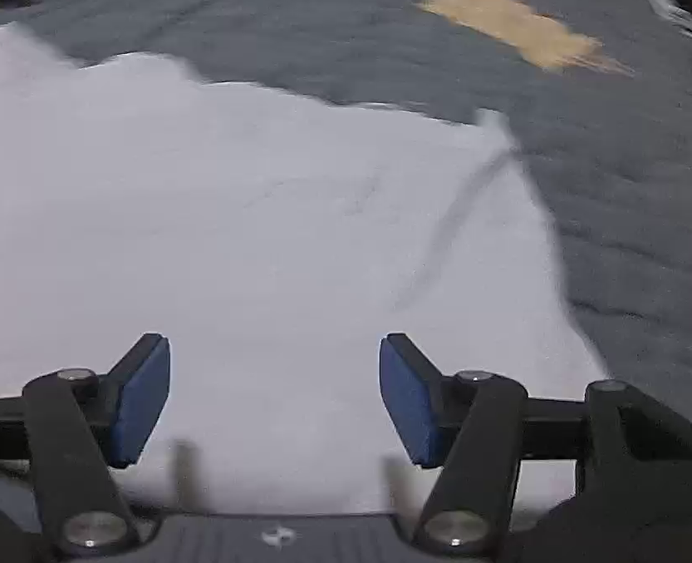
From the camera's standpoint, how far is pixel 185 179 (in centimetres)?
30.4

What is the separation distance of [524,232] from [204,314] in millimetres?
168

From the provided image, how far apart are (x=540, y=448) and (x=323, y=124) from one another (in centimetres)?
29.6

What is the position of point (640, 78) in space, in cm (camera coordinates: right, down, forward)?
(32.9, -21.0, 60.0)

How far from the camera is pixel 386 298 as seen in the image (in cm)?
26.3

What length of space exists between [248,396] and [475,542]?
167 millimetres

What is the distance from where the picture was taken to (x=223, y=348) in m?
0.232

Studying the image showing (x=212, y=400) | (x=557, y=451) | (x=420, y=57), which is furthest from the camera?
(x=420, y=57)

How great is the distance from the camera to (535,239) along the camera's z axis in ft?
1.011

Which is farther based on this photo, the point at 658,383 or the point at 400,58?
the point at 400,58

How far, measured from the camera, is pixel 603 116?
0.498 m

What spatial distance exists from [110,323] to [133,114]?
163mm

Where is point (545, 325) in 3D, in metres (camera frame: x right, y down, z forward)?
(0.085, 0.020, 0.254)

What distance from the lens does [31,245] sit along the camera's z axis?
0.251 m

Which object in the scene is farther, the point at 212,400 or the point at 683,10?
the point at 683,10

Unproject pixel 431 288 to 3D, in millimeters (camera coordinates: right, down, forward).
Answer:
(37, 4, 269)

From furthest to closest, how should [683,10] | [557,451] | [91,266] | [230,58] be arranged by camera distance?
1. [683,10]
2. [230,58]
3. [91,266]
4. [557,451]

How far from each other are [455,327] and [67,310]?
0.517 feet

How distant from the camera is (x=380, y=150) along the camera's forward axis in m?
0.352

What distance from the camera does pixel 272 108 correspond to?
0.368m

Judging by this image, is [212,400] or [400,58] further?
[400,58]

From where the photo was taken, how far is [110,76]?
37.4cm

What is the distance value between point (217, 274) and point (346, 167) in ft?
0.352
